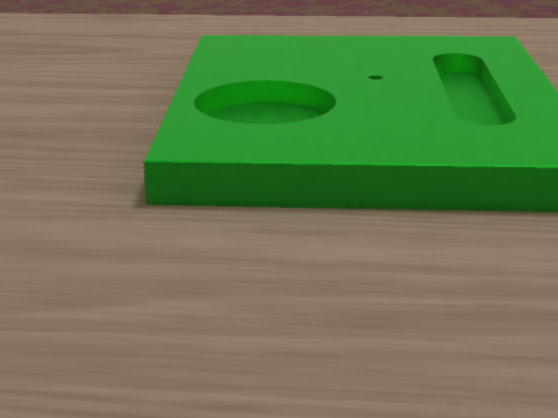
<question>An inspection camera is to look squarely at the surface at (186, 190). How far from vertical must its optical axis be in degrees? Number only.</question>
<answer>90</answer>
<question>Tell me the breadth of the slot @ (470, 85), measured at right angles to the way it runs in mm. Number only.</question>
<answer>22</answer>
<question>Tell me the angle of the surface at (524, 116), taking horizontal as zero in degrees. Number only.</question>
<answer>0</answer>
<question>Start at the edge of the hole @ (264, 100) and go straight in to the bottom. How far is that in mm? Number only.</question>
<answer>9</answer>
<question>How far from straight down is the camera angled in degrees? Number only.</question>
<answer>66</answer>
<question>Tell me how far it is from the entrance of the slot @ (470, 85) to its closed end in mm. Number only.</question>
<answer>8</answer>
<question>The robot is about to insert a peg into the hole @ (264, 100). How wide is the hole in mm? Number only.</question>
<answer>55</answer>
